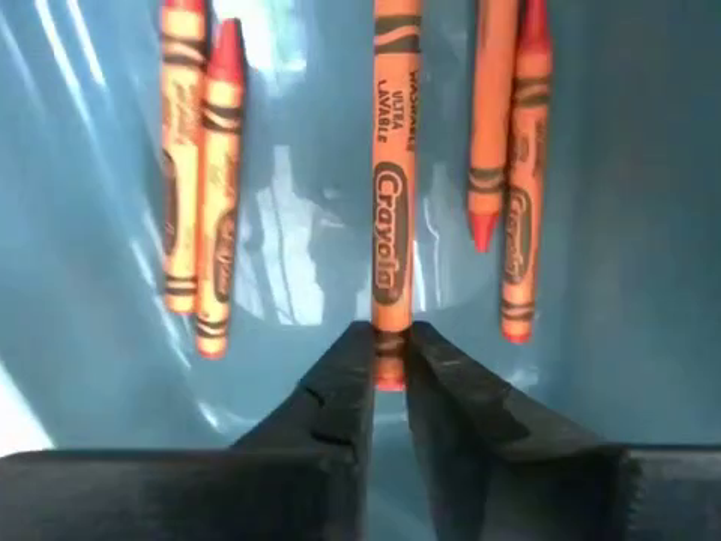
[request] Work out how far pixel <262, 197> is from the camera's viewpoint.
[reply] 130 mm
[request] Pixel <648, 193> is how far from the camera?
[reply] 98 mm
[request] Let me know the depth of the orange crayon at <392, 197>.
[reply] 93 mm
[request] which one closer to camera, pixel <473, 107> or pixel <404, 44>?
[reply] pixel <404, 44>
